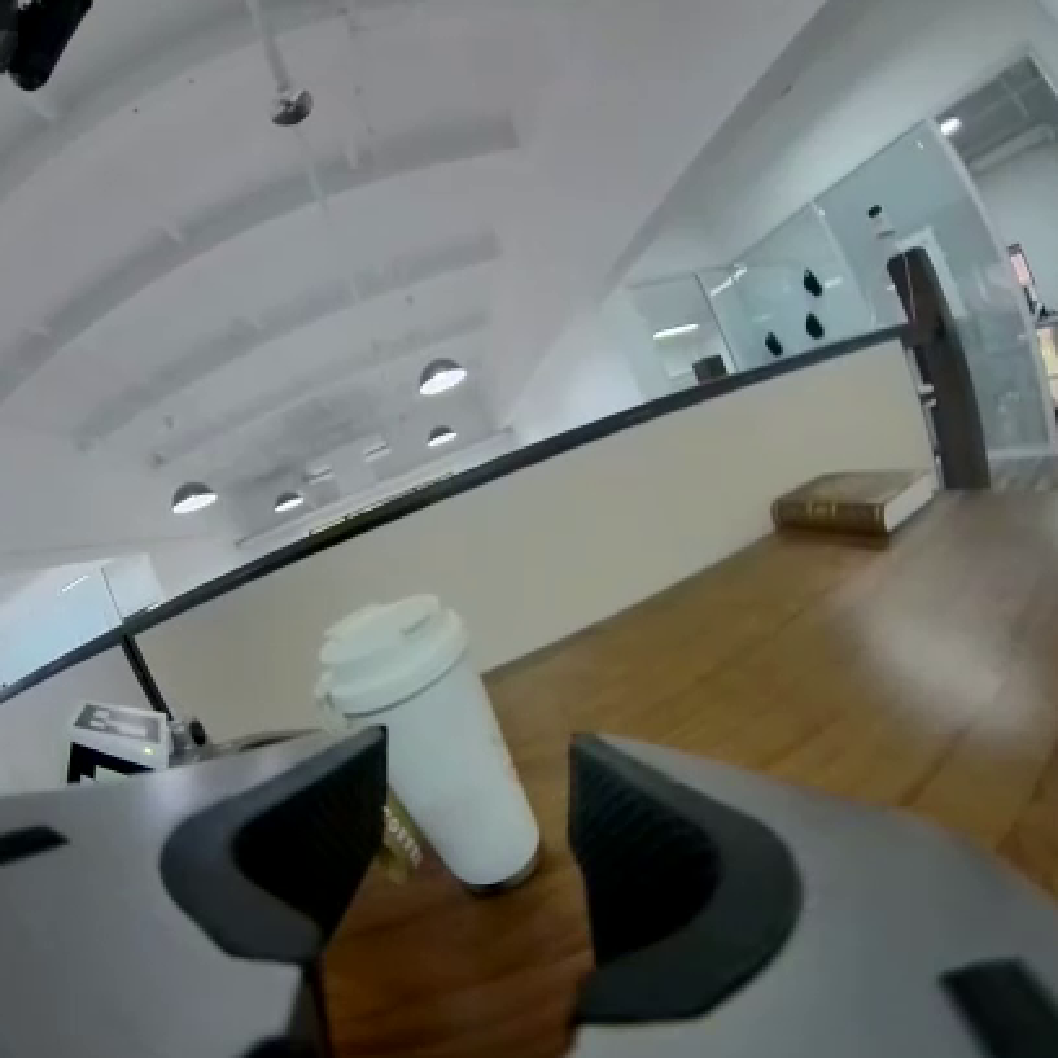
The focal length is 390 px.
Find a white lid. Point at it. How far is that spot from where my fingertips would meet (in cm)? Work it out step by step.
Where the fingertips would meet: at (454, 723), depth ≈ 10.7 cm
White lid: at (382, 654), depth ≈ 17.6 cm
Ahead = object depth - fingertip depth = 17.6 - 10.7 = 6.9 cm
Right of the fingertips ≈ -3.8 cm
Down from the fingertips ≈ 0.1 cm
Distance = √(ahead² + right² + down²) = √(6.9² + (-3.8)² + 0.1²) = 7.9 cm
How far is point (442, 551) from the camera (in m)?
0.54
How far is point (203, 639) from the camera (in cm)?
50.7
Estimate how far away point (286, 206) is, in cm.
225.8
